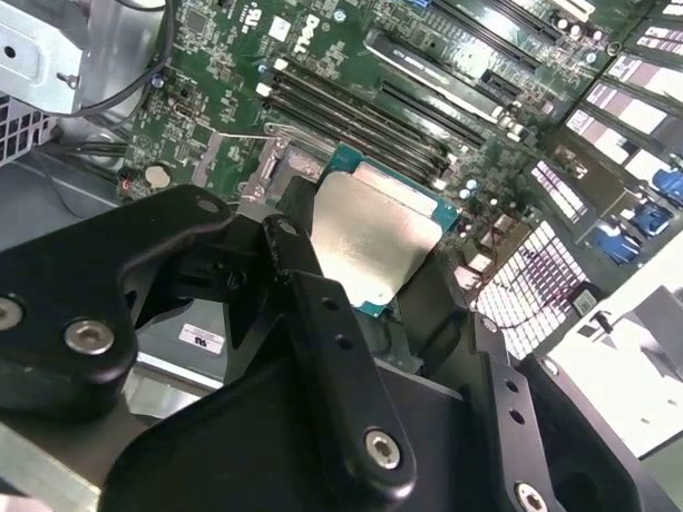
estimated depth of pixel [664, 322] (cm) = 34.1
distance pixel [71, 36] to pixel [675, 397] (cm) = 67.0
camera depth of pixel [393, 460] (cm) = 6.2
